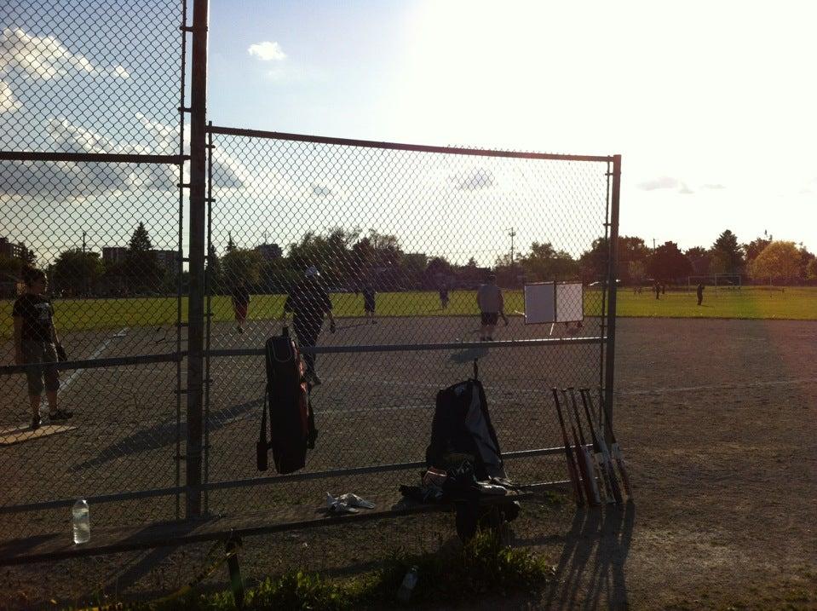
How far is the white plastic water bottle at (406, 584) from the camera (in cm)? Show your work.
Edge pixels: (416, 566), (401, 600)
True size ~ 20.9 cm
Apparent size = sqrt((416 - 401)**2 + (600 - 566)**2) = 37 px
Focal length ~ 760 px
Distance from the camera = focal length * true size / apparent size = 760 * 20.9 / 37 = 429.3 cm
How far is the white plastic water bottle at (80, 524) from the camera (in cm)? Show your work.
Edge pixels: (80, 498), (82, 544)
True size ~ 29.1 cm
Apparent size = sqrt((82 - 80)**2 + (544 - 498)**2) = 46 px
Distance from the camera = focal length * true size / apparent size = 760 * 29.1 / 46 = 480.8 cm
